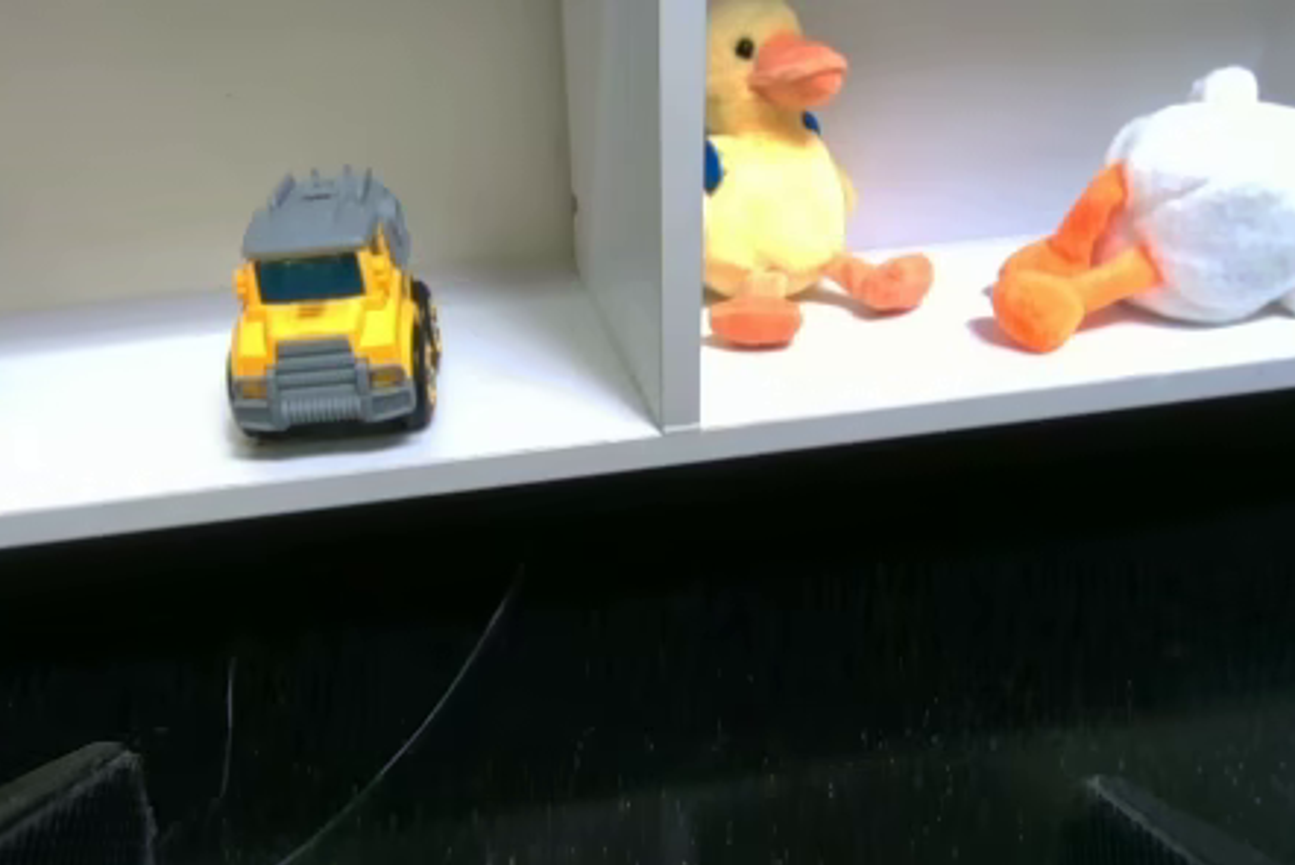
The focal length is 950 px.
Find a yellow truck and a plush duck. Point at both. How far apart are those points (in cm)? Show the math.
Yellow truck: at (332, 362), depth ~ 29.1 cm
Plush duck: at (1252, 192), depth ~ 31.0 cm
Offset in the image plane ~ 30.4 cm
Depth offset = 31.0 - 29.1 = 1.9 cm
Total distance = sqrt(offset in the image plane**2 + depth offset**2) = sqrt(30.4**2 + 1.9**2) = 30.5 cm
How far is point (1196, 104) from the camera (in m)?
0.330
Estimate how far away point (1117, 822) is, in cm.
8.8
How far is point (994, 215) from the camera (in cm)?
42.5
